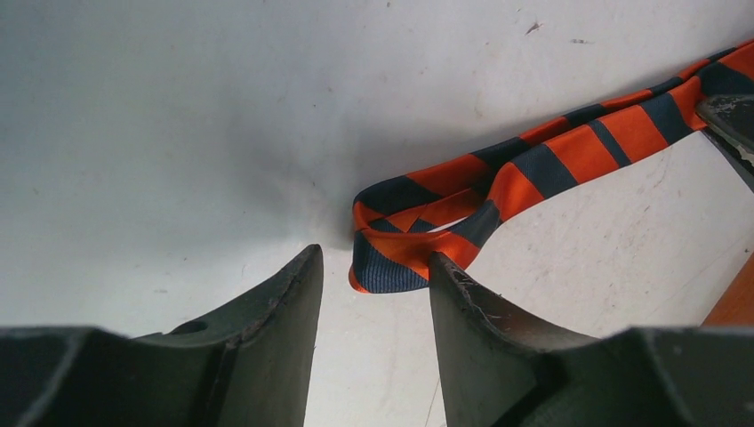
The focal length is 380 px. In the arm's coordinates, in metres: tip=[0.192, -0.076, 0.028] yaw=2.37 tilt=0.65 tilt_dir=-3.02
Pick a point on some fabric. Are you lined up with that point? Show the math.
Fabric: at (498, 180)
Where the gripper would land if it went straight down: (373, 259)
Error right in the picture ≈ 0.068 m
Error up in the picture ≈ 0.020 m
Picture right, in the arm's axes = (cos(yaw), sin(yaw)) = (cos(2.37), sin(2.37)) = (-0.717, 0.697)
Picture up, in the arm's axes = (-sin(yaw), cos(yaw)) = (-0.697, -0.717)
Move = error right × picture right + error up × picture up = 0.068 × (-0.717, 0.697) + 0.020 × (-0.697, -0.717) = (-0.063, 0.033) m
Goal = tip + move = (0.192, -0.076) + (-0.063, 0.033) = (0.129, -0.043) m
Distance to move = √((-0.063)² + 0.033²) = 0.071 m
Lined up (within 0.02 m)? 0.071 ≥ 0.02, so no
